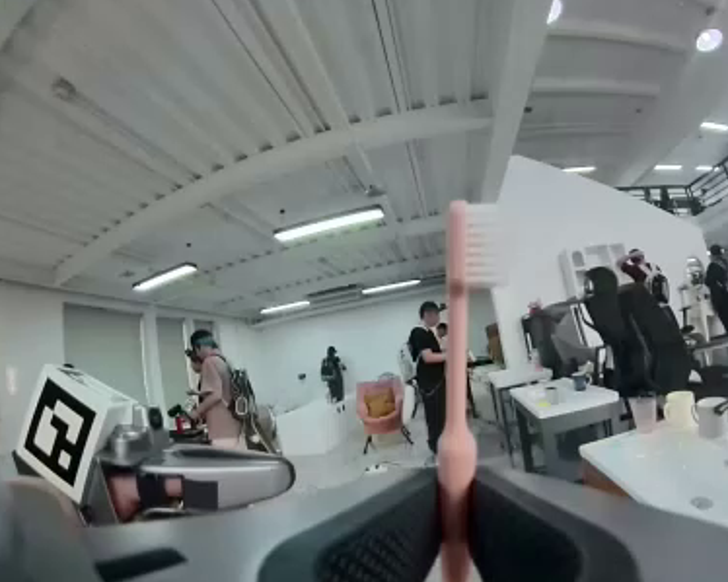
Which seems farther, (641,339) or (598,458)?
(641,339)

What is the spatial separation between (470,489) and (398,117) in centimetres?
243.1

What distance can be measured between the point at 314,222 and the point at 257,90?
4.686 ft

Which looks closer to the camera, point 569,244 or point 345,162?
point 345,162

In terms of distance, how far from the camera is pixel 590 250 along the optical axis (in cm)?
327.3

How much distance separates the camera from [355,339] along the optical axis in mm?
5456

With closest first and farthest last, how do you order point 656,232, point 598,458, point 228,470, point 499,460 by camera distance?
point 228,470 → point 598,458 → point 499,460 → point 656,232

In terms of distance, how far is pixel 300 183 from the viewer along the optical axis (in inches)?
115.26

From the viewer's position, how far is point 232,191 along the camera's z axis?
259.5cm

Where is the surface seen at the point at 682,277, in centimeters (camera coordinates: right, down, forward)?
(474.5, -36.9, 280.0)

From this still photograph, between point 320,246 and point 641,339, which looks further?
point 320,246

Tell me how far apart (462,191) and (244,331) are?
4861 millimetres

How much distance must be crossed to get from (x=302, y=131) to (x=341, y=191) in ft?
3.173

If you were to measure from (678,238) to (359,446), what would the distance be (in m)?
6.011

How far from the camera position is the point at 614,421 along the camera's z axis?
92.7 centimetres

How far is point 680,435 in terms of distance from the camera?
433 mm

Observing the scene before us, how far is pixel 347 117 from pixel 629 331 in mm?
2417

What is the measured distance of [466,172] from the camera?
290.6 cm

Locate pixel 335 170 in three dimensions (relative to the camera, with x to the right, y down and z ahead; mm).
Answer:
(-295, -1127, 2772)

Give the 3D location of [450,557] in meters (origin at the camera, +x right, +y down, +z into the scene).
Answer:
(0.027, 0.104, 0.085)

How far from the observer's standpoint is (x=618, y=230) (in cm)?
324.4

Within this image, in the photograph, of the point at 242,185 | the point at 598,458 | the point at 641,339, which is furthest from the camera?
the point at 242,185

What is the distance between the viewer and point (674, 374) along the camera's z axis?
2.507ft
